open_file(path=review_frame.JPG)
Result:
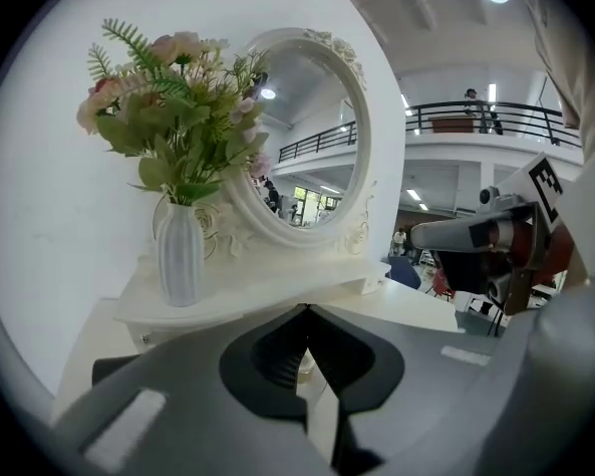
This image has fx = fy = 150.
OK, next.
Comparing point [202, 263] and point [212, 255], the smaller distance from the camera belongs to point [202, 263].
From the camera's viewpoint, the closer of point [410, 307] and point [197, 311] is point [197, 311].
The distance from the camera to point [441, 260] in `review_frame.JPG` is 0.129 m.
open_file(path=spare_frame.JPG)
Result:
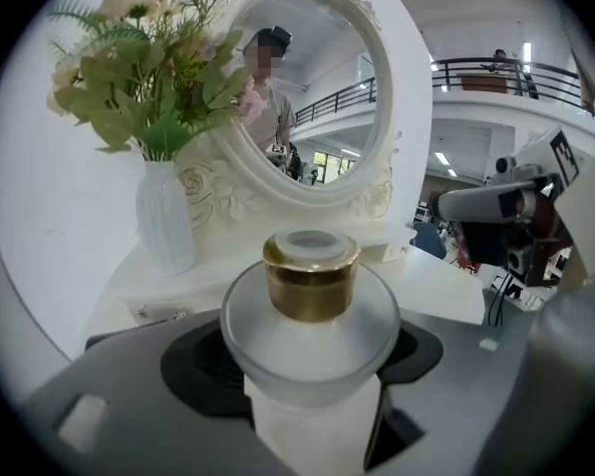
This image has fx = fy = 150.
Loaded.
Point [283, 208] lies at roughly 0.308 m from the camera.
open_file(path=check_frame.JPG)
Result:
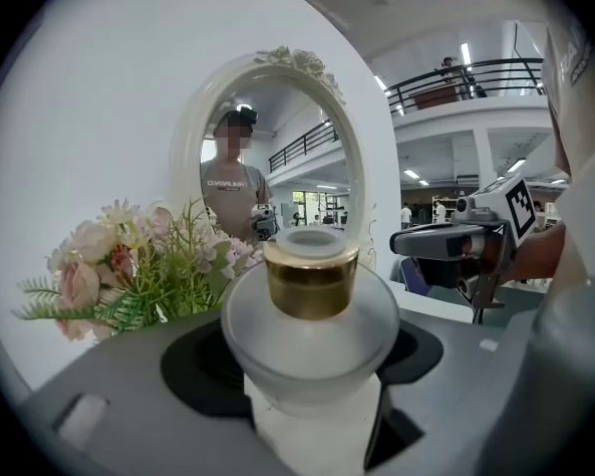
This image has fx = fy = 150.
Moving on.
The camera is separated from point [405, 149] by 2.391 m.
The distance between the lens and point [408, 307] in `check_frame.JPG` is 0.486 m.
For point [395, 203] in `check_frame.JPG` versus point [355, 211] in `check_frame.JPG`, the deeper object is point [395, 203] in `check_frame.JPG`.
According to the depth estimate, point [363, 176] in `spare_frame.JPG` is 0.383 m from the camera.
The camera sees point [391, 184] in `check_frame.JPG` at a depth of 0.725 m.
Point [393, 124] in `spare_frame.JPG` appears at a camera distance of 0.348 m.
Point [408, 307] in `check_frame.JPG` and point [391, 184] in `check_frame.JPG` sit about 0.631 m from each other.
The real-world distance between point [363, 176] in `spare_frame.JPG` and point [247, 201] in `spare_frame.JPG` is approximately 0.317 m.
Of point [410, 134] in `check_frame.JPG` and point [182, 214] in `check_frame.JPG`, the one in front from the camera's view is point [182, 214] in `check_frame.JPG`.
